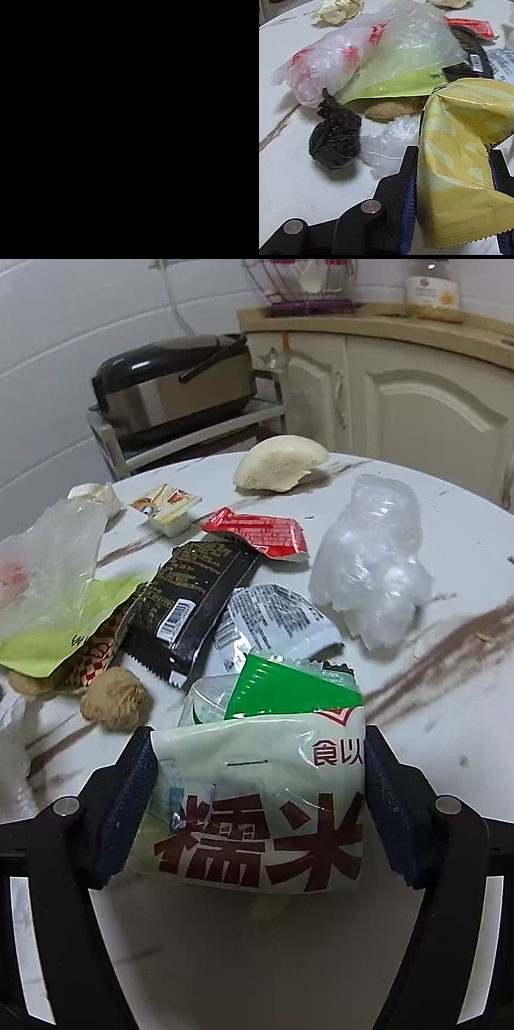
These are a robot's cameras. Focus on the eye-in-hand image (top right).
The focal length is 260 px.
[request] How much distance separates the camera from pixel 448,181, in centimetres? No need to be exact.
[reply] 8 centimetres
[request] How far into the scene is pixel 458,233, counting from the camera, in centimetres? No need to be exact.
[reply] 8 centimetres
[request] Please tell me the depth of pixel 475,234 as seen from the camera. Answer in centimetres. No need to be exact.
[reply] 8 centimetres
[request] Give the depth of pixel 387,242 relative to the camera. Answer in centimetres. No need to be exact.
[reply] 7 centimetres
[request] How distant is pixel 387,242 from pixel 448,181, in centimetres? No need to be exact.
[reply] 3 centimetres
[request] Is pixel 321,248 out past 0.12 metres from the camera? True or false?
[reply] false
